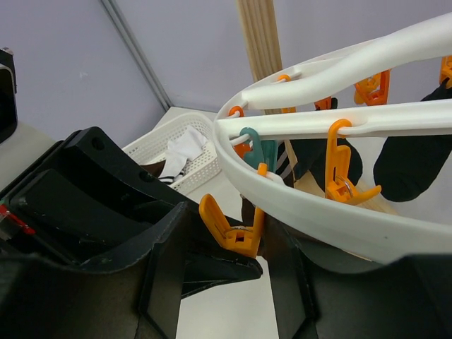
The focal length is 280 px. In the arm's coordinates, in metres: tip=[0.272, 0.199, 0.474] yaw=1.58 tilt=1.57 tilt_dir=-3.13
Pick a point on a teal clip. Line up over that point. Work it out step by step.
Teal clip: pixel (265, 147)
Where the gripper would land: (234, 224)
Error right in the image ≈ 0.024 m
Error up in the image ≈ 0.044 m
Image right, in the arm's axes = (cos(yaw), sin(yaw)) = (cos(1.58), sin(1.58)) = (-0.009, 1.000)
Image up, in the arm's axes = (-sin(yaw), cos(yaw)) = (-1.000, -0.009)
Move = error right × image right + error up × image up = 0.024 × (-0.009, 1.000) + 0.044 × (-1.000, -0.009) = (-0.044, 0.024) m
New position = tip + move = (0.272, 0.199) + (-0.044, 0.024) = (0.228, 0.223) m
Distance to move = √((-0.044)² + 0.024²) = 0.050 m
Already lined up (within 0.02 m)? 0.050 ≥ 0.02, so no
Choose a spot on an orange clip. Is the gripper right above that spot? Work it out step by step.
Orange clip: pixel (241, 239)
Where the gripper would land: (234, 224)
Error right in the image ≈ 0.002 m
Error up in the image ≈ -0.008 m
Image right, in the arm's axes = (cos(yaw), sin(yaw)) = (cos(1.58), sin(1.58)) = (-0.009, 1.000)
Image up, in the arm's axes = (-sin(yaw), cos(yaw)) = (-1.000, -0.009)
Move = error right × image right + error up × image up = 0.002 × (-0.009, 1.000) + (-0.008) × (-1.000, -0.009) = (0.008, 0.002) m
New position = tip + move = (0.272, 0.199) + (0.008, 0.002) = (0.280, 0.201) m
Distance to move = √(0.008² + 0.002²) = 0.008 m
Lined up (within 0.02 m)? 0.008 < 0.02, so yes
